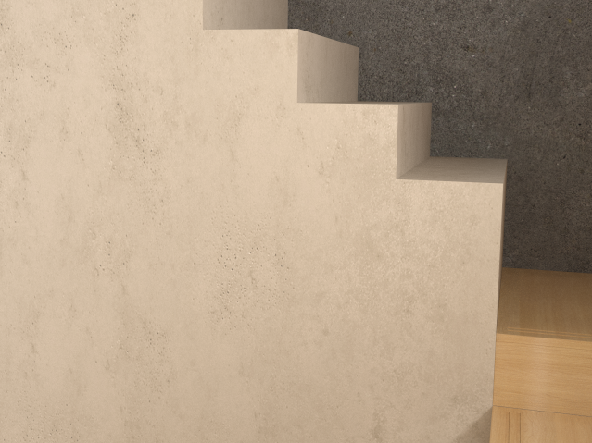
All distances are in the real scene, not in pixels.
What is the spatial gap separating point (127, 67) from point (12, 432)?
1.12 metres

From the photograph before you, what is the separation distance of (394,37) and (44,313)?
55.8 inches

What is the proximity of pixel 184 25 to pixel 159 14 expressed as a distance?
0.25 feet

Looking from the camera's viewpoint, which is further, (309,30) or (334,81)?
(309,30)

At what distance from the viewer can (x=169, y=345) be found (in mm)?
2213

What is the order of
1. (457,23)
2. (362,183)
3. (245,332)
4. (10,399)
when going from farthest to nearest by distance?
(457,23)
(10,399)
(245,332)
(362,183)

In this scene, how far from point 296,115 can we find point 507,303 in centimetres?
79

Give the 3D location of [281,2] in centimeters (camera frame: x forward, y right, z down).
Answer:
(272, -5, -73)

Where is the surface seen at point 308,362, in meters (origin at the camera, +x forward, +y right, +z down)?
(2.12, 0.03, 0.36)

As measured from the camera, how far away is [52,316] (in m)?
2.29

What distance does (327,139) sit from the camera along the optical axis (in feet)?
6.62

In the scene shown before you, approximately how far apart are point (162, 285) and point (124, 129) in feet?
1.40

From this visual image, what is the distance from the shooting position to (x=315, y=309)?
209 cm

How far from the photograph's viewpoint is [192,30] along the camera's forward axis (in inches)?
81.4

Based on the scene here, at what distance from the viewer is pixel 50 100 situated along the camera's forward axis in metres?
2.20

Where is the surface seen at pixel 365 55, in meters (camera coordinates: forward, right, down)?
(2.76, 0.23, -0.56)

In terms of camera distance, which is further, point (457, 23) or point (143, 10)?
point (457, 23)

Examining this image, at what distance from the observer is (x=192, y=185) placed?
213cm

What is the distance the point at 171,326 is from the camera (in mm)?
2203

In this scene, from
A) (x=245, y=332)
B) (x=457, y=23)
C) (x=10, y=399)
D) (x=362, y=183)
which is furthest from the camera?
(x=457, y=23)

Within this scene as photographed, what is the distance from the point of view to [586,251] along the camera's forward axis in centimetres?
267

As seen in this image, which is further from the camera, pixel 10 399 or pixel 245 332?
pixel 10 399

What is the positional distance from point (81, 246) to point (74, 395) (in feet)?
1.41
